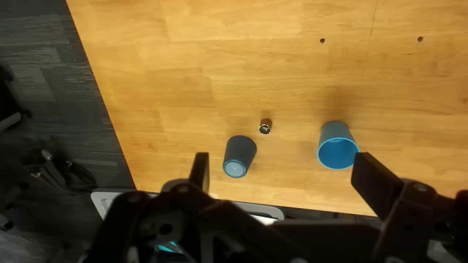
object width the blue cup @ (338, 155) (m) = 0.073
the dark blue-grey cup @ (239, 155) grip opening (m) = 0.066
